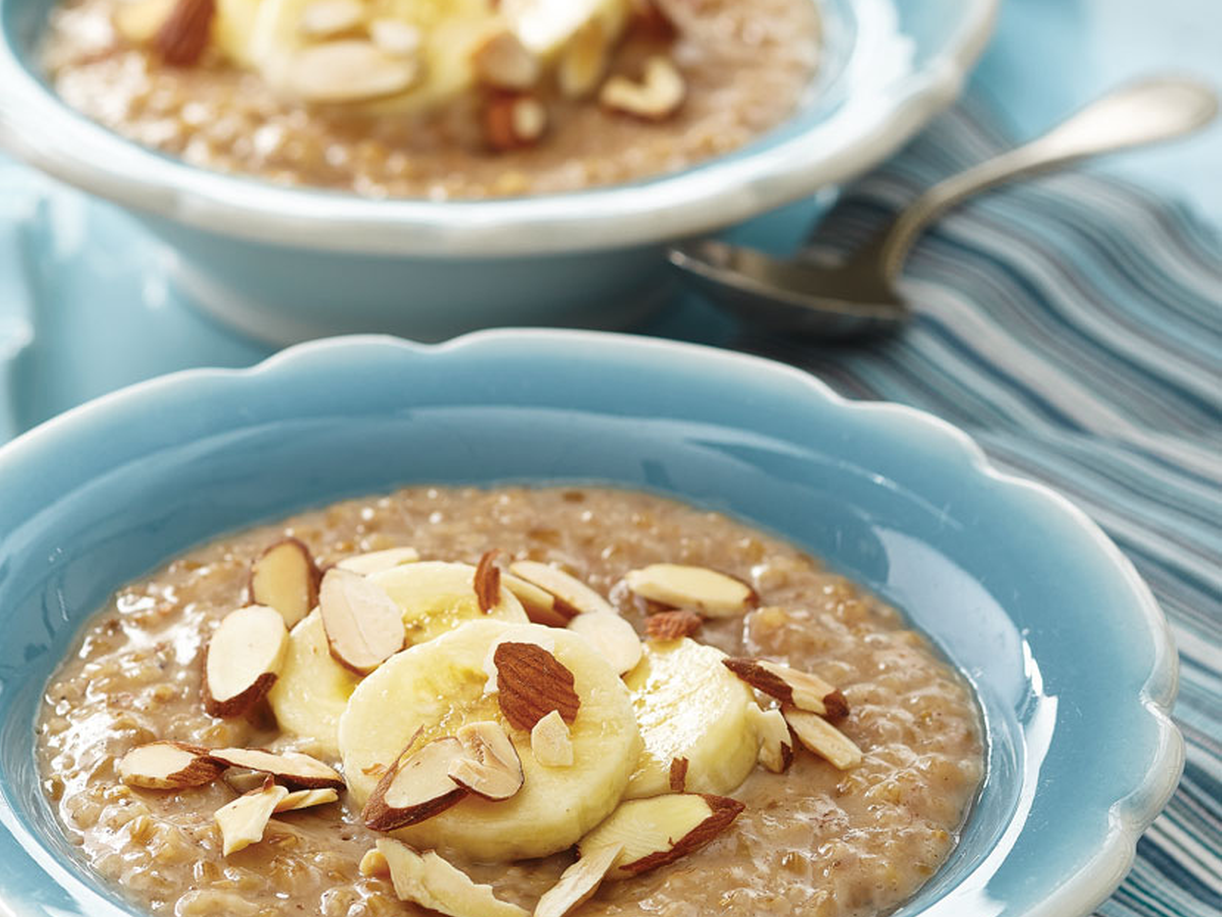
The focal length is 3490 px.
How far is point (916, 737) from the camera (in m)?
0.45
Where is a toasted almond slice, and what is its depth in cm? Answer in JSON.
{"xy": [440, 886], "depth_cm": 41.8}
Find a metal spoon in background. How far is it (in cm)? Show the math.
Pixel: (883, 257)
Endpoints: (725, 308), (1212, 90)
Span in the image = √((1212 − 725)² + (308 − 90)²) = 534 px
Actual span ≈ 9.2 cm
Depth = focal length × actual span ÷ span in the image = 3490 × 9.2 ÷ 534 = 60.1 cm
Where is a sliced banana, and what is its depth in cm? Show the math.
Pixel: (470, 699)
Endpoints: (350, 706), (633, 768)
Span in the image = √((633 − 350)² + (768 − 706)²) = 290 px
Actual span ≈ 3.6 cm
Depth = focal length × actual span ÷ span in the image = 3490 × 3.6 ÷ 290 = 43.3 cm
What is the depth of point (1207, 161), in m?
0.68
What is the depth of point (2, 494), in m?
0.46
